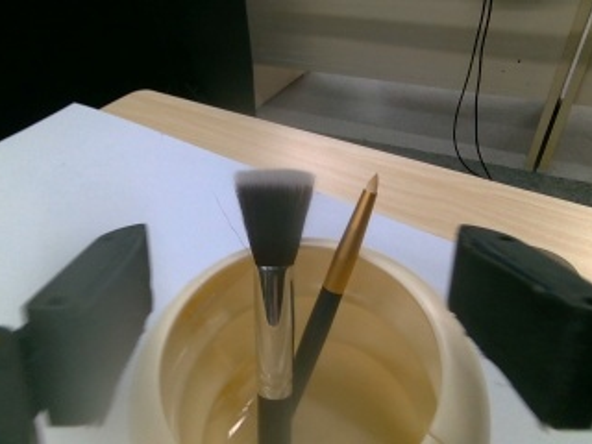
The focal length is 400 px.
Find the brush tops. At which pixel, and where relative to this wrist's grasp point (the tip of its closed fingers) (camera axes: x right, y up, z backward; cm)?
(276, 226), offset (-0.6, 0.5, -1.3)

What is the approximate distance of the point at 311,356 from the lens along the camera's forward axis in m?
0.137

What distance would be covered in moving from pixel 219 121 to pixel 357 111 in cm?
142.0

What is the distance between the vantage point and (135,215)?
322 millimetres

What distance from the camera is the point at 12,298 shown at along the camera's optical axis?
0.873 ft

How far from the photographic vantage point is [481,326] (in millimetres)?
94

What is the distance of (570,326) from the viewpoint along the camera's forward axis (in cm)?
6.7

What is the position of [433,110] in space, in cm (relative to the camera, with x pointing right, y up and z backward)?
(57.3, 46.9, -172.9)

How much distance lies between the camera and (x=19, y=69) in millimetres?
926

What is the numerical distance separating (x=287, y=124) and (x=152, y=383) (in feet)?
5.719

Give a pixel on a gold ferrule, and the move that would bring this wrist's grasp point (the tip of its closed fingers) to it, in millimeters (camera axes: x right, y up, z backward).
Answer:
(346,254), offset (16, -4, -17)

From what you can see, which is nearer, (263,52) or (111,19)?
(111,19)

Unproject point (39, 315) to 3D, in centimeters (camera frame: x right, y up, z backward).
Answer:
(-4.0, -1.5, -5.9)

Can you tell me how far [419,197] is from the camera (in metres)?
0.338

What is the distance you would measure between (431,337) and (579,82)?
4.452 feet

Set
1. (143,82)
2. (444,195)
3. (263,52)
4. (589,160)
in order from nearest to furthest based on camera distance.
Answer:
(444,195)
(143,82)
(589,160)
(263,52)

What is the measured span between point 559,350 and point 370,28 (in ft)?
4.789

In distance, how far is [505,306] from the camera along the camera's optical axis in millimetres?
82

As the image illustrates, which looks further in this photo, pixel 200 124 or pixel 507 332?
pixel 200 124
